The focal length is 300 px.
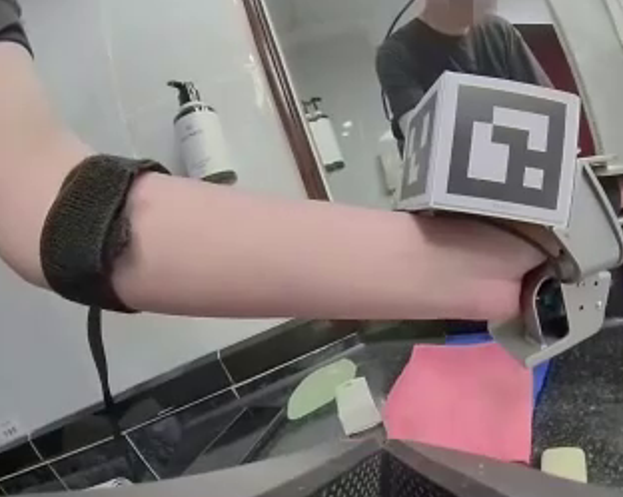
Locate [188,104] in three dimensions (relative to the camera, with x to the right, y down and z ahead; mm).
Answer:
(-176, -200, 409)

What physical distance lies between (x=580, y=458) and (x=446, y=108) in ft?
0.761

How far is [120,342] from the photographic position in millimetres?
462

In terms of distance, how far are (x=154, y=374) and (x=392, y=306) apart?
0.482 metres

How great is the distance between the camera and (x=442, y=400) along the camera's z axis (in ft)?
0.785

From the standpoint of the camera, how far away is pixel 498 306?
0.141 meters

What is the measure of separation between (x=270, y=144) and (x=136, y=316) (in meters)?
0.343

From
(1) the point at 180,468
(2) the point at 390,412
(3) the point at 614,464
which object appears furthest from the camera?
(1) the point at 180,468

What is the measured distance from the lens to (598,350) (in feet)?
0.681

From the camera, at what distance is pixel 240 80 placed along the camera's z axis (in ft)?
1.537

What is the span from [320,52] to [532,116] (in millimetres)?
1717

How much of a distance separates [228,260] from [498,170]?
0.411ft

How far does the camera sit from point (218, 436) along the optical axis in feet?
1.237

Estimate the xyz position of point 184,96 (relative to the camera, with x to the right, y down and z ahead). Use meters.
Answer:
(-0.186, -0.216, 0.416)

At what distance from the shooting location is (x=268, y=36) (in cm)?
46.0

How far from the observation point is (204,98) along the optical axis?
46.4 centimetres

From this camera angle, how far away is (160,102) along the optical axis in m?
0.458

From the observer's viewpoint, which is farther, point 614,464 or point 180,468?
point 180,468

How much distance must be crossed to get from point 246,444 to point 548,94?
1.408 ft

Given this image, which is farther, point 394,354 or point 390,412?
point 394,354

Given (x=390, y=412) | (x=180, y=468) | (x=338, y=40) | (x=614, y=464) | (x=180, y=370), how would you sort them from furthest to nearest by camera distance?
(x=338, y=40) > (x=180, y=370) > (x=180, y=468) > (x=390, y=412) > (x=614, y=464)

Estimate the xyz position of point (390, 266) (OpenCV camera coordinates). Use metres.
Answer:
(0.037, 0.008, 0.138)
